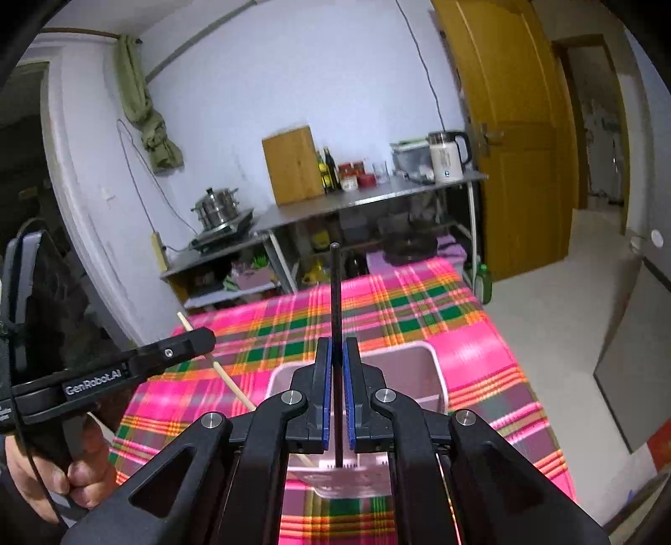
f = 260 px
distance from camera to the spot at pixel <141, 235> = 115 centimeters
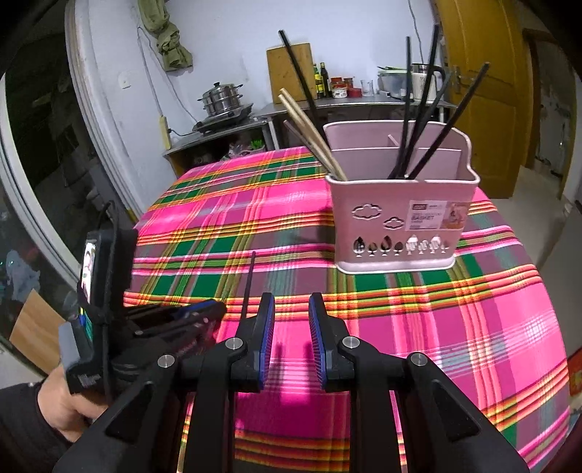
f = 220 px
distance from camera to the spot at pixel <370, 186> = 17 centimeters
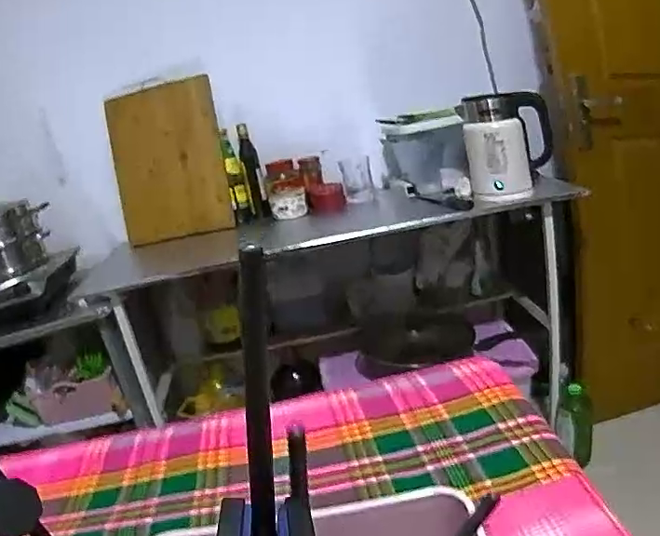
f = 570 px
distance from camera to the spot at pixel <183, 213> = 156 centimeters
